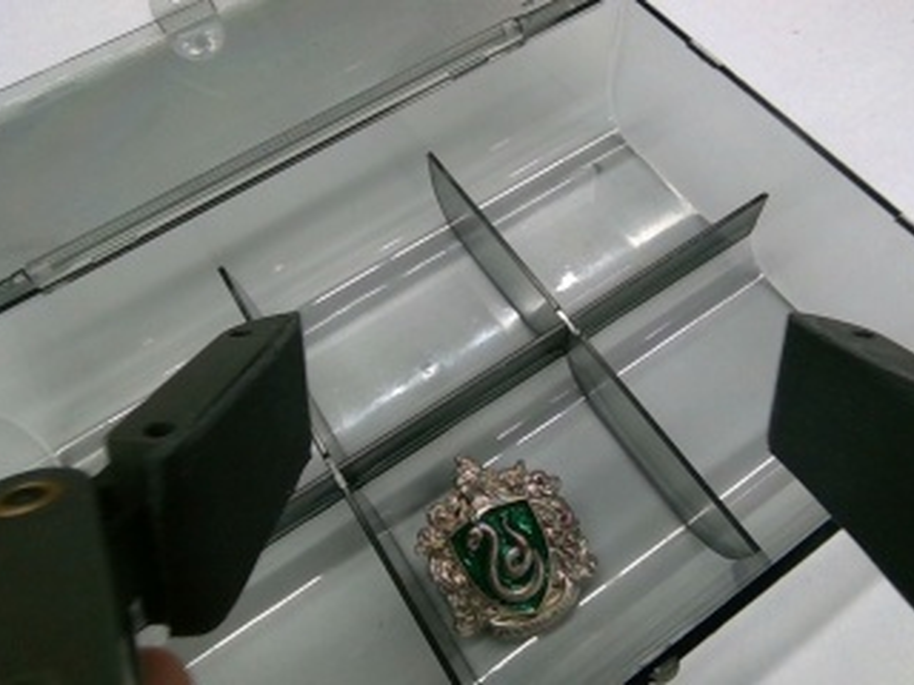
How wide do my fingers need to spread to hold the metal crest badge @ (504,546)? Around 3.4 cm, I'd say.
